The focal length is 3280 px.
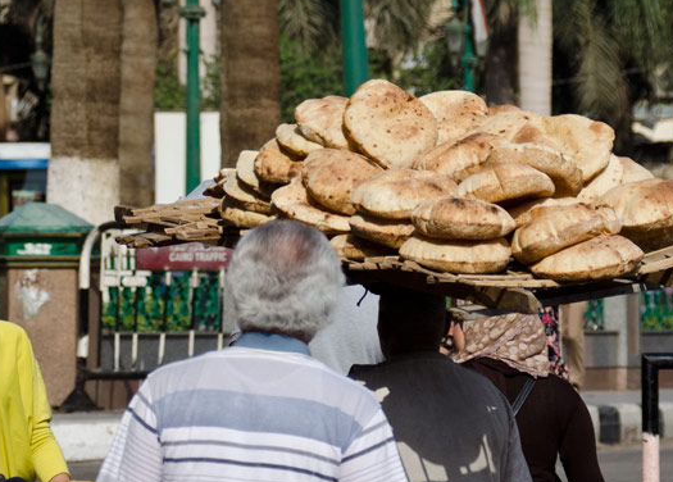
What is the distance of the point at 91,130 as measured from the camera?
30.1 metres

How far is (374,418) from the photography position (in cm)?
630

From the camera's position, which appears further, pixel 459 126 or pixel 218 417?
pixel 459 126

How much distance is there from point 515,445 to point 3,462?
1618 mm

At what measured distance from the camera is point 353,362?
9.10m

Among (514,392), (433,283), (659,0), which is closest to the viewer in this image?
(433,283)

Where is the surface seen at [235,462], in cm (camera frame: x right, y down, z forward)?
(-19, 41, 614)

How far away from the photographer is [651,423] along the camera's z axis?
42.1 feet

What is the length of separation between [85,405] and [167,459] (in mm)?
20822

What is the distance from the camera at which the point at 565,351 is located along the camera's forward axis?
106ft

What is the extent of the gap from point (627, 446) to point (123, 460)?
2053 cm

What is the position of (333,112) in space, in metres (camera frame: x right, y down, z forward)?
(-0.01, -0.32, 8.17)

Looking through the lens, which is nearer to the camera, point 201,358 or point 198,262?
point 201,358

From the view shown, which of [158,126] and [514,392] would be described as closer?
[514,392]

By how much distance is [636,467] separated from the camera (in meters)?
23.5

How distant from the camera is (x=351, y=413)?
6.24 meters

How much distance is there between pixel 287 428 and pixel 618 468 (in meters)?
17.5

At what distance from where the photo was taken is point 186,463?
6188 millimetres

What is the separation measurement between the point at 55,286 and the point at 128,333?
1.24m

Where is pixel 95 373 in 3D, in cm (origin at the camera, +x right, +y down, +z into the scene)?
(-199, 110, 2713)

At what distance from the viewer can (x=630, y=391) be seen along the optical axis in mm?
32719

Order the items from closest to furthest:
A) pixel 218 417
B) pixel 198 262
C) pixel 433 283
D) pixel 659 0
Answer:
pixel 218 417 < pixel 433 283 < pixel 198 262 < pixel 659 0

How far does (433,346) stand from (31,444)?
1608 mm
